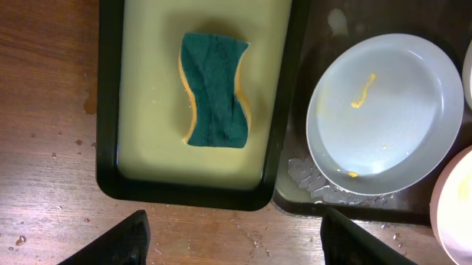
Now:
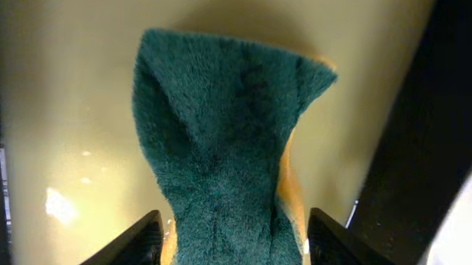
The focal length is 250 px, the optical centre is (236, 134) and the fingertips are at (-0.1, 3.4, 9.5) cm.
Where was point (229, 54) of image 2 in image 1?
[212, 40]
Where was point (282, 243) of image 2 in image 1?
[237, 111]
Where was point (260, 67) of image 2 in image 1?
[221, 43]
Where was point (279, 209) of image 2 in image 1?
[235, 98]
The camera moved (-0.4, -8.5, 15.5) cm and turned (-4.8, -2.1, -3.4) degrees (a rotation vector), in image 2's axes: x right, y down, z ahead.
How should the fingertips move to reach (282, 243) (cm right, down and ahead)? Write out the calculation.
In image 1: (237, 111)
Lens distortion: small
Corrected for the turn = (237, 111) rotated by (4.8, 2.1, 3.4) degrees = (248, 90)
Parallax in y = 90 - 243 = -153 px
Pixels from centre = 90 - 134 = -44 px
Depth = (focal length * move down - pixels from centre * move ahead) / parallax = (250 * (-8.5) - (-44) * 15.5) / (-153) = (-2125 - (-682)) / (-153) = -1443 / (-153) = 9.4 cm
Right of the camera = (x - centre x) * depth / focal length = (282 - 236) * 9.4 / 250 = 1.7 cm
Down from the camera = (y - centre y) * depth / focal length = (243 - 134) * 9.4 / 250 = 4.1 cm
From the fingertips = (right, down, depth) - fingertips = (1.7, 4.1, 9.4) - (-0.1, 3.4, 9.5) = (1.8, 0.7, -0.1) cm
Would closing now pinch that exact spot? yes
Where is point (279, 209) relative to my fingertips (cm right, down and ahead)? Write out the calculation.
In image 1: (235, 98)
Lens distortion: small
Corrected for the turn = (235, 98) rotated by (4.8, 2.1, 3.4) degrees = (247, 77)
Parallax in y = 77 - 209 = -132 px
Pixels from centre = 77 - 134 = -57 px
Depth = (focal length * move down - pixels from centre * move ahead) / parallax = (250 * (-8.5) - (-57) * 15.5) / (-132) = (-2125 - (-883.5)) / (-132) = -1241.5 / (-132) = 9.4 cm
Right of the camera = (x - centre x) * depth / focal length = (279 - 236) * 9.4 / 250 = 1.6 cm
Down from the camera = (y - centre y) * depth / focal length = (209 - 134) * 9.4 / 250 = 2.8 cm
From the fingertips = (right, down, depth) - fingertips = (1.6, 2.8, 9.4) - (-0.1, 3.4, 9.5) = (1.7, -0.6, -0.1) cm
Would closing now pinch that exact spot? yes
